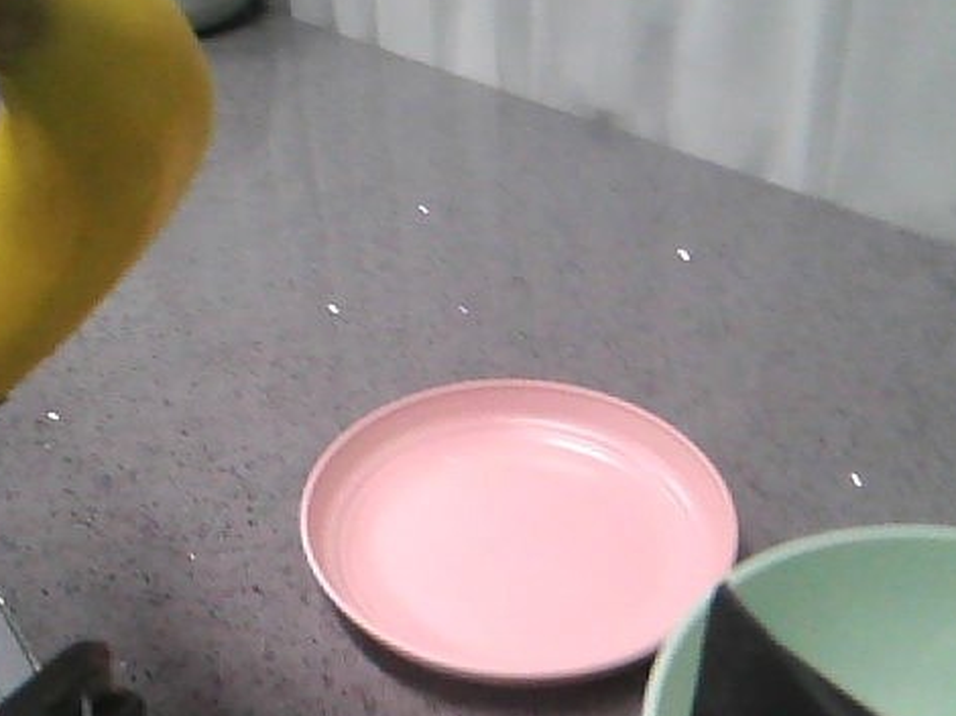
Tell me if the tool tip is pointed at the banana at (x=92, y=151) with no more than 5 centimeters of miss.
nope
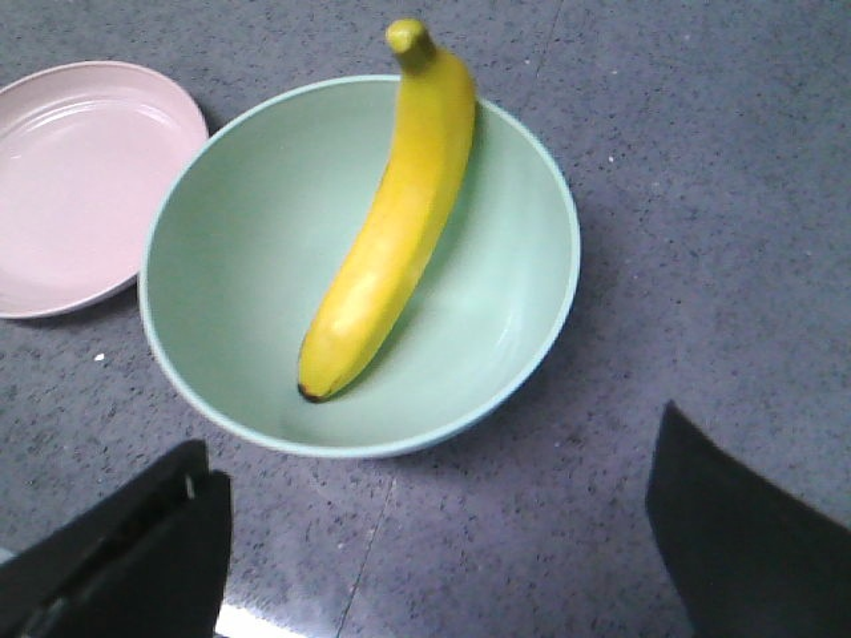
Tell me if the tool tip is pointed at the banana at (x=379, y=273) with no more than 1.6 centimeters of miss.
nope
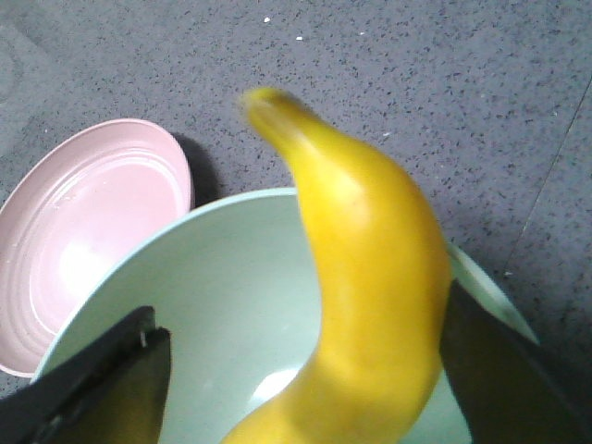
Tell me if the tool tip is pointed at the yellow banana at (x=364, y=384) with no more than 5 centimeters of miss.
yep
